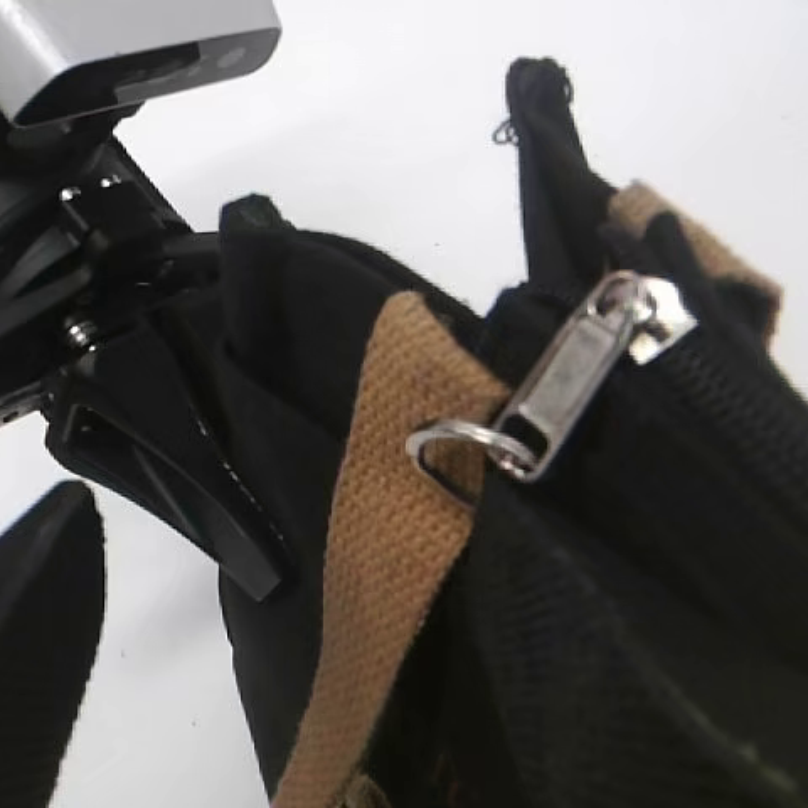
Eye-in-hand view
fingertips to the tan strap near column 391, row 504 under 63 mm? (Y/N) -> Y.
